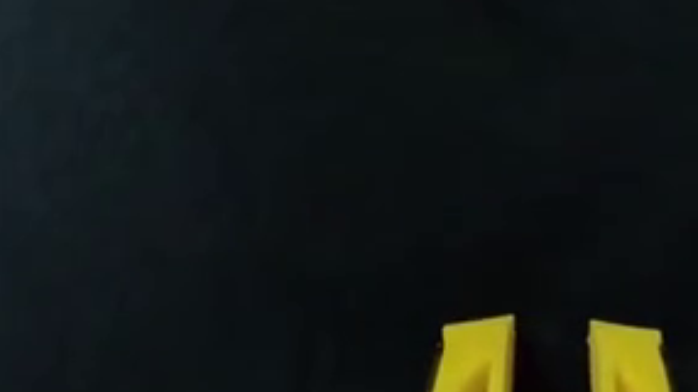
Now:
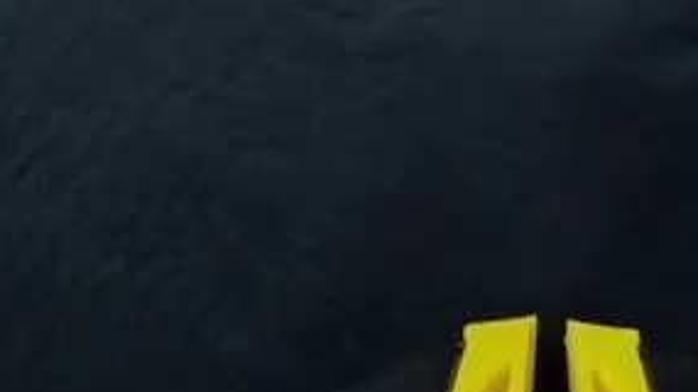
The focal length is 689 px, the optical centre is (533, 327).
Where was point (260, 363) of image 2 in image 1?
[540, 148]
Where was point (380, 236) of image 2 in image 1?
[641, 80]
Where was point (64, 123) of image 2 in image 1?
out of view
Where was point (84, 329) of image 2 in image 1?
[393, 94]
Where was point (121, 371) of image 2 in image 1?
[422, 130]
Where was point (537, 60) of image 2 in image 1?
out of view
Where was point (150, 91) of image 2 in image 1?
out of view
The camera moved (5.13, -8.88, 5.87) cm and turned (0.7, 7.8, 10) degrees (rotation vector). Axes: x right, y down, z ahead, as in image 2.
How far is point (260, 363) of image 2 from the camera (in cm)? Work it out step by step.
In image 1: (540, 148)
Lens distortion: too large to triangulate
Depth ≈ 25.3 cm
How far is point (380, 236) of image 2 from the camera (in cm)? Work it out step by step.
In image 1: (641, 80)
Lens distortion: too large to triangulate
Depth ≈ 28.9 cm
